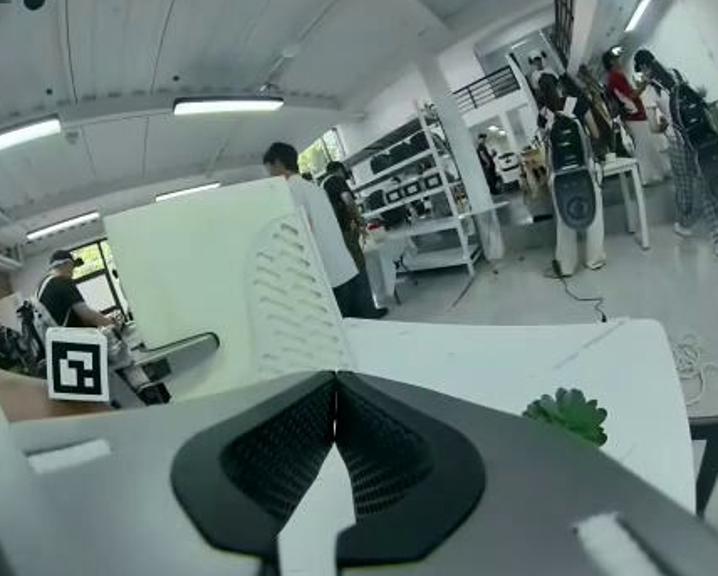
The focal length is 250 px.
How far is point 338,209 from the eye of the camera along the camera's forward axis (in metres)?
2.169

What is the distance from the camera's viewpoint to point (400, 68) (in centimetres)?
255.1

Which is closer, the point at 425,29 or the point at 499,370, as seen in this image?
the point at 499,370

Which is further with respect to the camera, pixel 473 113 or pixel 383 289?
pixel 473 113

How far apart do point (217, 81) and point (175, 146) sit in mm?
1449

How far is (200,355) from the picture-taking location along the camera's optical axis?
25.9 cm

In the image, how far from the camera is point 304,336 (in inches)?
13.60

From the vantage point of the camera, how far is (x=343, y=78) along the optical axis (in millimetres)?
2728

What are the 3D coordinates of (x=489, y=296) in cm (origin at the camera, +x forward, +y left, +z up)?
(218.5, -116.2, -9.7)

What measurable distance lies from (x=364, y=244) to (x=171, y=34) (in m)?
2.545

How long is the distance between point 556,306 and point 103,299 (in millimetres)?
7070

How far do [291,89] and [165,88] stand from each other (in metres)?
1.577

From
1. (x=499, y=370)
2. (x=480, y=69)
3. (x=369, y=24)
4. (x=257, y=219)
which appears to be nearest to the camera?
(x=257, y=219)

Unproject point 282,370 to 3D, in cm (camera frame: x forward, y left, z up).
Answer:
(33.2, 10.1, -11.3)

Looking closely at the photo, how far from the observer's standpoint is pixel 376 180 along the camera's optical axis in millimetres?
3121

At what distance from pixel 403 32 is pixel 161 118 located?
302.2cm

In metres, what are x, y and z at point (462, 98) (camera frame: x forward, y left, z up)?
(6.564, -3.491, 5.953)

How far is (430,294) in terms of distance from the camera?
2.669 meters

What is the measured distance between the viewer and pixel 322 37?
1810mm

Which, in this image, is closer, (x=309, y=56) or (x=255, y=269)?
(x=255, y=269)

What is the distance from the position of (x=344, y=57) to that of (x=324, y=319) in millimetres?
3359

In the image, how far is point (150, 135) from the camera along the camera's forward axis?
2161mm

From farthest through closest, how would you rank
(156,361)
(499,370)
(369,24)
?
(369,24) > (499,370) > (156,361)
